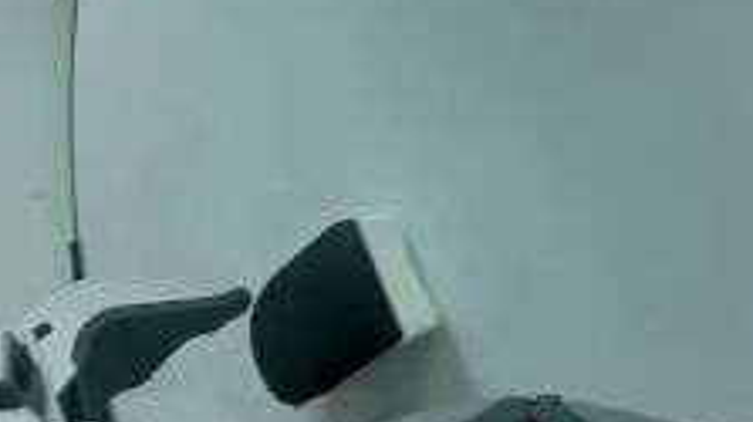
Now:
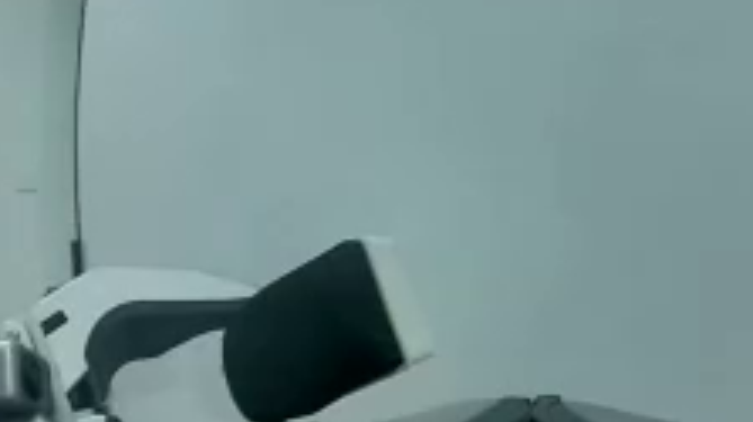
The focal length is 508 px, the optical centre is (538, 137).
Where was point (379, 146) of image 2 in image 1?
[356, 138]
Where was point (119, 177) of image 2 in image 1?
[116, 177]
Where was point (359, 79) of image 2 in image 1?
[335, 67]
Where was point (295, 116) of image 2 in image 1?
[274, 109]
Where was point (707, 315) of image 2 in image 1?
[705, 318]
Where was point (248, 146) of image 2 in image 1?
[231, 142]
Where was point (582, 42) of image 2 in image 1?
[561, 16]
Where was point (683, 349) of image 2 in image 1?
[679, 355]
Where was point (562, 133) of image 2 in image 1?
[542, 117]
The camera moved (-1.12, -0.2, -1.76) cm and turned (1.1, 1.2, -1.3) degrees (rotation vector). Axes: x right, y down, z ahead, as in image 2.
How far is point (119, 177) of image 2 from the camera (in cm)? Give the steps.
Same point in image 1: (116, 177)
Lens distortion: too large to triangulate
Depth ~ 49.0 cm
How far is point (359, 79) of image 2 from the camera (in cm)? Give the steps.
Same point in image 1: (335, 67)
Lens distortion: too large to triangulate
Depth ~ 25.1 cm
